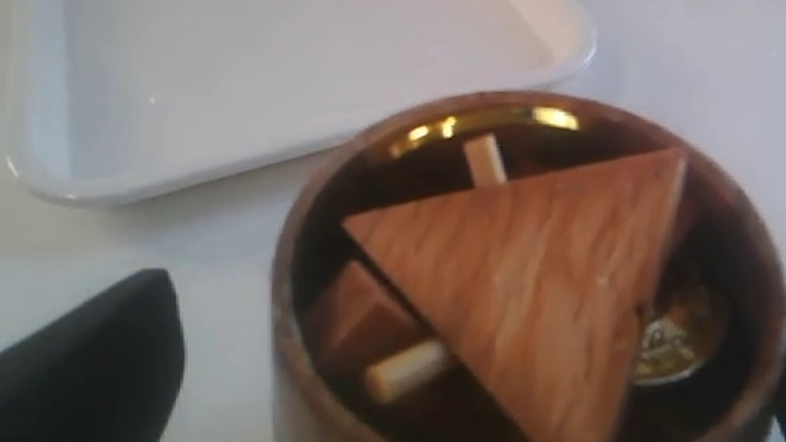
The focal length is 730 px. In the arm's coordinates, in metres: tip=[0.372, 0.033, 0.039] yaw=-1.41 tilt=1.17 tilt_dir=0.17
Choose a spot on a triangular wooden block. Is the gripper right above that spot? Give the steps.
Triangular wooden block: pixel (547, 277)
Spot straight below the gripper: (480, 360)
Error right in the image ≈ 0.008 m
Error up in the image ≈ -0.009 m (as if seen from straight overhead; perspective puts the point's pixel above the landing spot)
Image right, in the arm's axes = (cos(yaw), sin(yaw)) = (cos(-1.41), sin(-1.41)) = (0.160, -0.987)
Image up, in the arm's axes = (-sin(yaw), cos(yaw)) = (0.987, 0.160)
Move = error right * image right + error up * image up = 0.008 * (0.160, -0.987) + (-0.009) * (0.987, 0.160) = (-0.008, -0.009) m
New position = tip + move = (0.372, 0.033) + (-0.008, -0.009) = (0.364, 0.024) m
Distance to move = sqrt((-0.008)^2 + (-0.009)^2) = 0.012 m
Lined up (within 0.02 m)? 0.012 < 0.02, so yes
